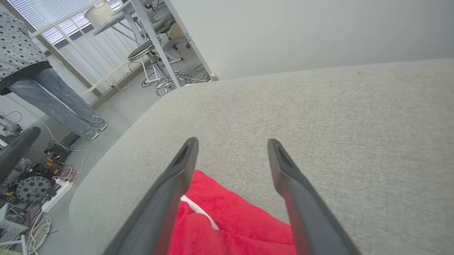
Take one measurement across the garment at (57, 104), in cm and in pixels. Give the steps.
Physical size: about 40.1 cm
Edges: (49, 116), (69, 87)
Size in pixels = sqrt((69 - 49)^2 + (116 - 87)^2) = 35 px
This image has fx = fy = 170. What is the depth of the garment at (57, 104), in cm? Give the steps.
Distance from the camera = focal length * physical size / size in pixels = 170 * 40.1 / 35 = 194.8 cm
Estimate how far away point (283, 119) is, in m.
0.275
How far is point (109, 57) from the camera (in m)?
3.205
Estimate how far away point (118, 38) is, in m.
3.226
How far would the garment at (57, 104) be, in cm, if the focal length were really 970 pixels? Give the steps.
Distance from the camera = focal length * physical size / size in pixels = 970 * 40.1 / 35 = 1111.3 cm
